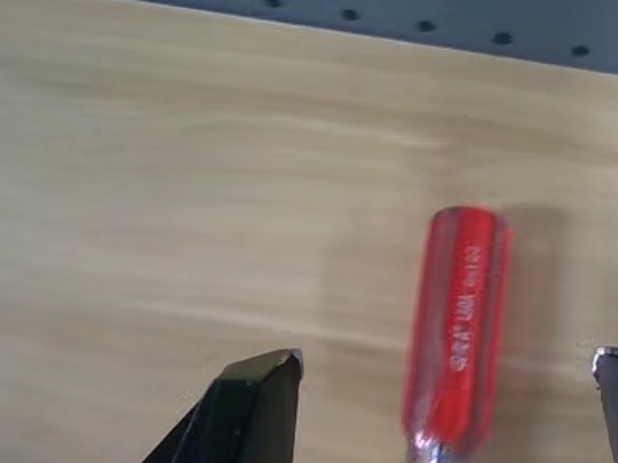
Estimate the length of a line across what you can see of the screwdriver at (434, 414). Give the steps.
True size ≈ 2.3 cm
Endpoints: (402, 410), (489, 422)
Size in pixels = sqrt((489 - 402)^2 + (422 - 410)^2) = 88 px
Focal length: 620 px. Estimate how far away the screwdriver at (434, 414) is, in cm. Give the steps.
Depth = focal length * true size / size in pixels = 620 * 2.3 / 88 = 16.2 cm
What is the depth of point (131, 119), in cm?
19.6
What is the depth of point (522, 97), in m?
0.197
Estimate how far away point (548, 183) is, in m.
0.191
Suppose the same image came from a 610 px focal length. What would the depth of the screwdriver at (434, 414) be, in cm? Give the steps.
Depth = focal length * true size / size in pixels = 610 * 2.3 / 88 = 15.9 cm
